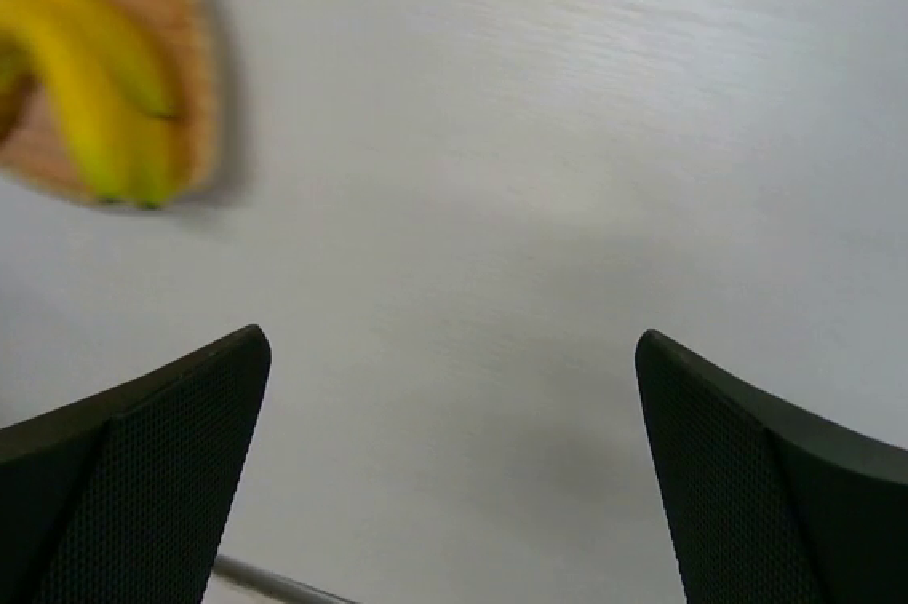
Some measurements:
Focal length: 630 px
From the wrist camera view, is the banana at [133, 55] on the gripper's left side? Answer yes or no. yes
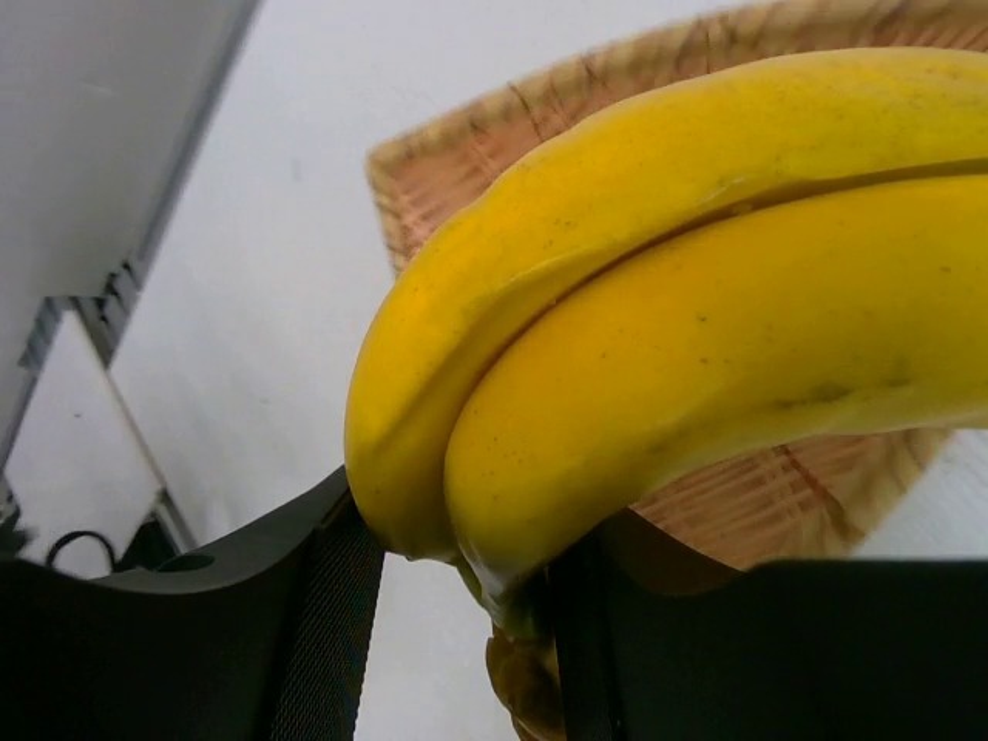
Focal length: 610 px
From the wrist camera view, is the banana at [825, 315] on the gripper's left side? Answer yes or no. no
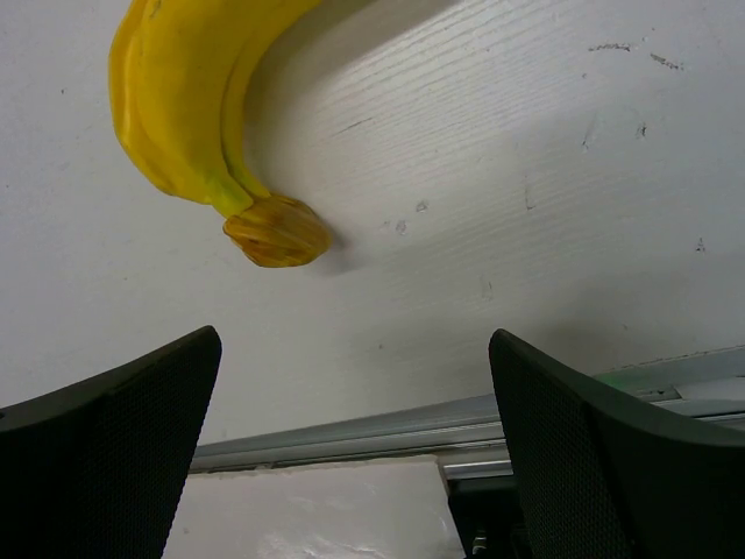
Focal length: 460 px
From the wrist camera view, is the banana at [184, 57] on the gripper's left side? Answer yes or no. yes
